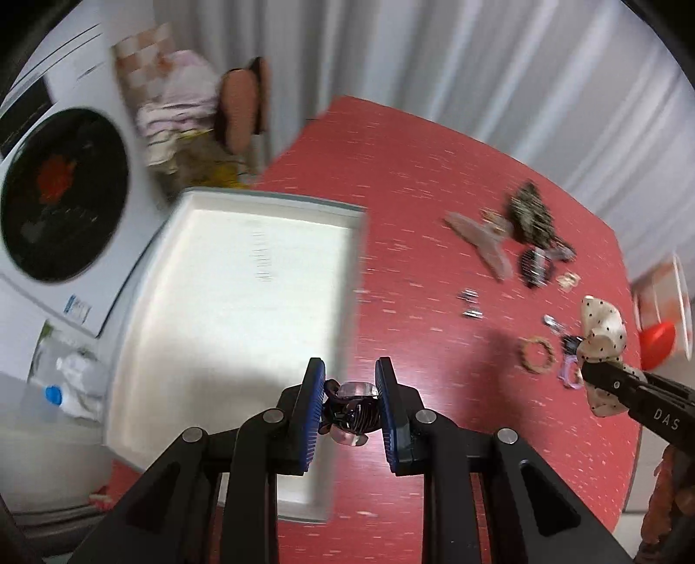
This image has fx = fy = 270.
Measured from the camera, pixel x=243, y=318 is twenty-three centimetres away.
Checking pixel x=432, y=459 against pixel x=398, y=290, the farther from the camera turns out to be pixel x=398, y=290.
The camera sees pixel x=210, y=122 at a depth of fifty-two centimetres.
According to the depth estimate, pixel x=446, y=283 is twenty-eight centimetres from the camera.
